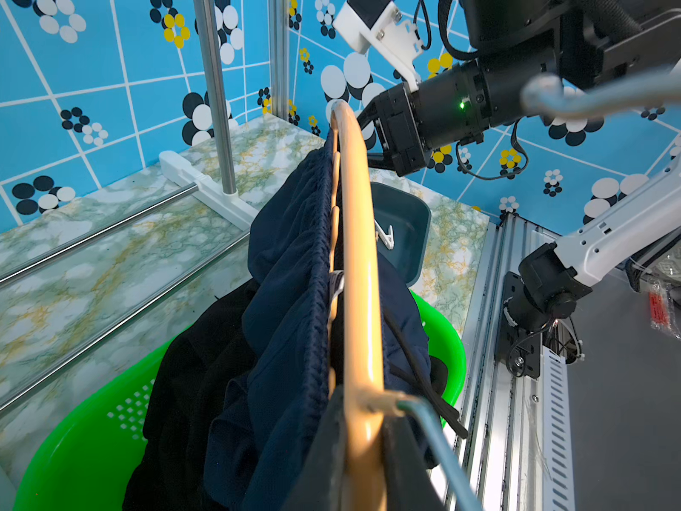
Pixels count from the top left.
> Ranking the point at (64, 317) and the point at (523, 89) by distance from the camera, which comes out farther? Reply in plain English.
Comparing the point at (523, 89) and the point at (64, 317), the more distant object is the point at (64, 317).
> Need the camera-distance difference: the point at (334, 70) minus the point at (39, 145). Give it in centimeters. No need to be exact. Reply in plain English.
Along the optical axis, the point at (334, 70) is offset behind the point at (39, 145) by 27cm.
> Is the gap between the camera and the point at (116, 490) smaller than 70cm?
Yes
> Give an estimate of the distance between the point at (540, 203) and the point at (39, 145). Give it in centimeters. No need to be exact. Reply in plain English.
The segment joining the point at (540, 203) and the point at (39, 145) has a length of 99cm.
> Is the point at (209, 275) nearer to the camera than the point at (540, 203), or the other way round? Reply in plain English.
Looking at the point at (540, 203) and the point at (209, 275), what sits nearer the lens is the point at (209, 275).
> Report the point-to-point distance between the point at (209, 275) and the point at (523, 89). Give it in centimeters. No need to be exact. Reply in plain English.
Straight-line distance, the point at (209, 275) to the point at (523, 89): 47cm.
